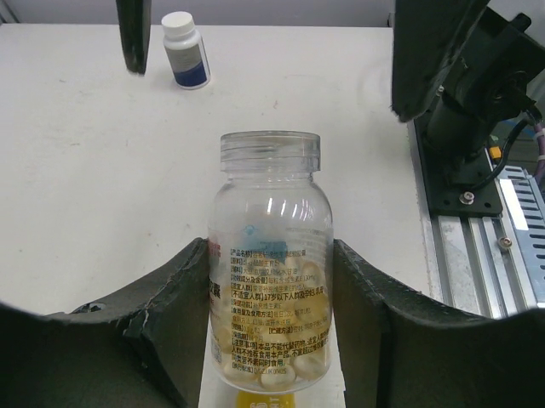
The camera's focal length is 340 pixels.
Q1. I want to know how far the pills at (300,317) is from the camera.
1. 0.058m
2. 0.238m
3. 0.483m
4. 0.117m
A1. 4. 0.117m

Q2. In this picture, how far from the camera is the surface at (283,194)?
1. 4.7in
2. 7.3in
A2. 1. 4.7in

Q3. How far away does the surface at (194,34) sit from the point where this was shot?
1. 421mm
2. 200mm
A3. 1. 421mm

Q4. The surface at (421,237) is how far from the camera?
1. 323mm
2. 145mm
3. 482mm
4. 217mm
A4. 1. 323mm

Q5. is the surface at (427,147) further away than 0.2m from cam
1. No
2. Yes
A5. 2. Yes

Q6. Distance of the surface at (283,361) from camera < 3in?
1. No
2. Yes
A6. 1. No

